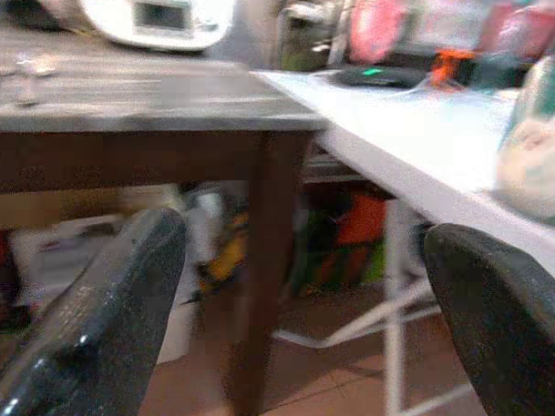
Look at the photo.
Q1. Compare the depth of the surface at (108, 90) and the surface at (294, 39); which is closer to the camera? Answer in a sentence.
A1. Checking the surface at (108, 90) against the surface at (294, 39), the one with less depth is the surface at (108, 90).

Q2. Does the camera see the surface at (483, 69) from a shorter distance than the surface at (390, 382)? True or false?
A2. False

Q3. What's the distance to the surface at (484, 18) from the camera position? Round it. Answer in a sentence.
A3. From where the picture was taken, the surface at (484, 18) is about 90 centimetres away.

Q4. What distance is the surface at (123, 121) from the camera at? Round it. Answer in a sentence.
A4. Looking through the camera, the surface at (123, 121) is about 37 centimetres away.

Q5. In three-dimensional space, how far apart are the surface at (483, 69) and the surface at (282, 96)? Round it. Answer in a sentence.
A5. The distance of the surface at (483, 69) from the surface at (282, 96) is about 67 centimetres.

